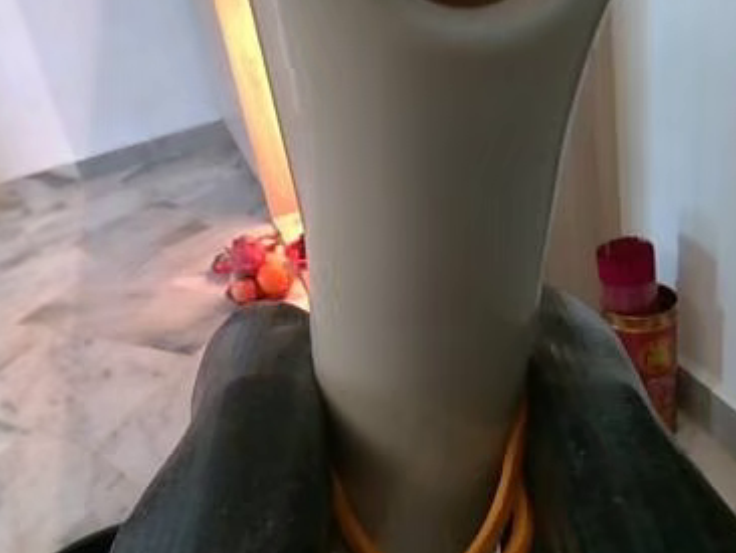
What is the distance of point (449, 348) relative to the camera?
6.9cm

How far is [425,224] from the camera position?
0.063m

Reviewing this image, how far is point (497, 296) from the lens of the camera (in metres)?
0.069

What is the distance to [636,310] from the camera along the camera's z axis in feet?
3.710

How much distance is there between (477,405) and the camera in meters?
0.073

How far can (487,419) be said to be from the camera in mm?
74

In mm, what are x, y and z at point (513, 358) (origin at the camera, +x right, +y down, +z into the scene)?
(13, 7, 74)

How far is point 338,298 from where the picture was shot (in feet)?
0.233

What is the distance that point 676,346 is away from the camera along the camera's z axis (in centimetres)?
116.0

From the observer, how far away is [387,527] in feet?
0.252

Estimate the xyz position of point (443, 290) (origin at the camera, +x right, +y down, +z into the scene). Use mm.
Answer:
(6, 1, 66)
